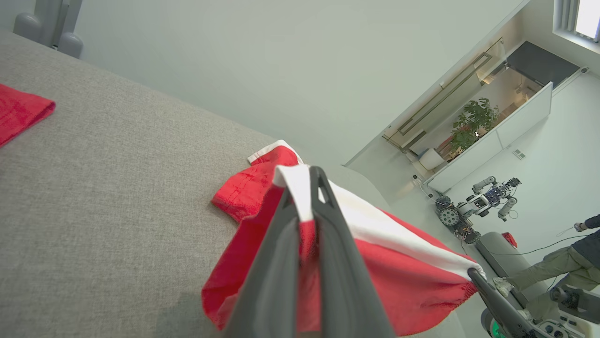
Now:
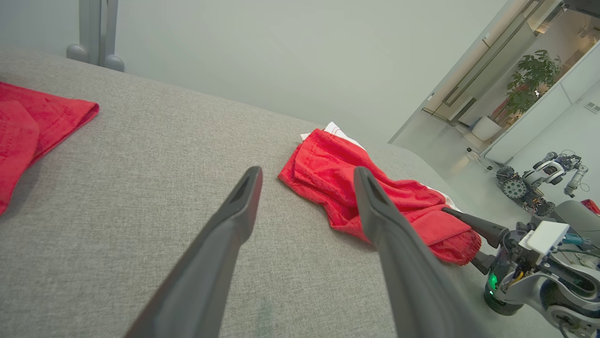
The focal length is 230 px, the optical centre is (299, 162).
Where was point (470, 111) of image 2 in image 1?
[420, 142]
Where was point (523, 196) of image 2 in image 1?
[456, 225]
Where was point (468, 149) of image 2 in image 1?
[414, 176]
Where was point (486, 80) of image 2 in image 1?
[436, 117]
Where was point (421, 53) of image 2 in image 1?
[384, 89]
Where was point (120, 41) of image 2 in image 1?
[84, 21]
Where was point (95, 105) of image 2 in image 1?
[52, 103]
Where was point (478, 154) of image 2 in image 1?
[422, 182]
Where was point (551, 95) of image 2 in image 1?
[487, 138]
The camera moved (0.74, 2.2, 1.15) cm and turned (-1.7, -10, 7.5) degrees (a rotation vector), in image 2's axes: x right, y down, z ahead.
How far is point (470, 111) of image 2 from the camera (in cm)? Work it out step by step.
Match in image 1: (420, 142)
Lens distortion: small
Corrected for the turn = (420, 142) rotated by (1.7, 10, -7.5) degrees = (473, 112)
Disparity in x = 473 - 470 = 3 px, too small to triangulate
Depth by eye ~ 359.9 cm
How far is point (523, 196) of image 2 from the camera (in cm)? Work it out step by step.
Match in image 1: (456, 225)
Lens distortion: too large to triangulate
Depth by eye ~ 210.8 cm
